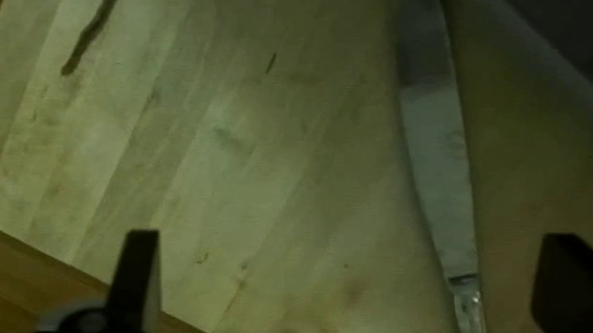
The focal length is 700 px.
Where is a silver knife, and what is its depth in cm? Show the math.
Location: (433, 125)
Endpoints: (417, 196), (470, 188)
Size in the image = √((470 − 417)² + (196 − 188)²) = 54 px
True size ≈ 2.0 cm
Depth = focal length × true size / size in the image = 700 × 2.0 / 54 = 25.9 cm
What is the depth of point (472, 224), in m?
0.279
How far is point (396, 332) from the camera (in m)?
0.301
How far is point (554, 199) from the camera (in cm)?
27.4
